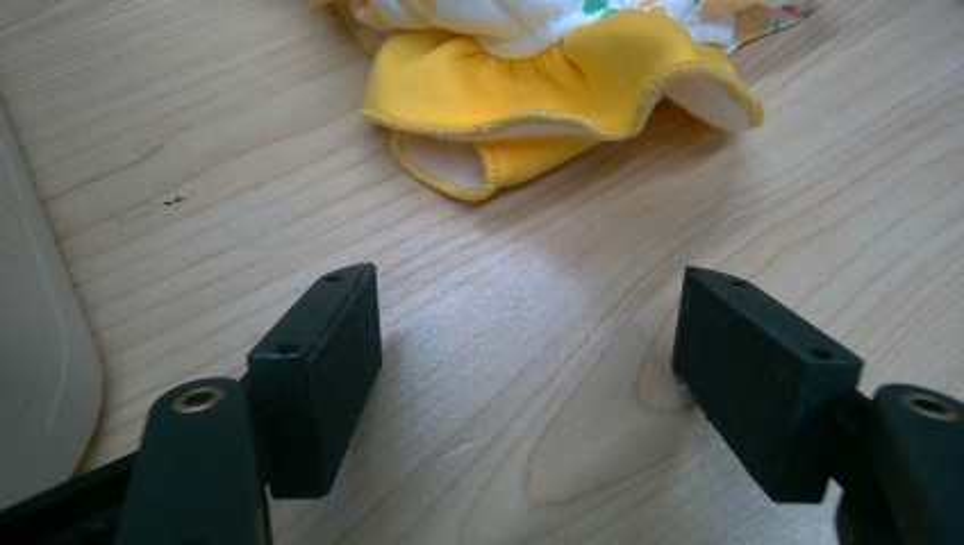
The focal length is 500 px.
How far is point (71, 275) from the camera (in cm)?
11.6
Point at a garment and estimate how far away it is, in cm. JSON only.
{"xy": [512, 82], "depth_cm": 12.7}
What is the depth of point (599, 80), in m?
0.111
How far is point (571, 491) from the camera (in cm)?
9.4
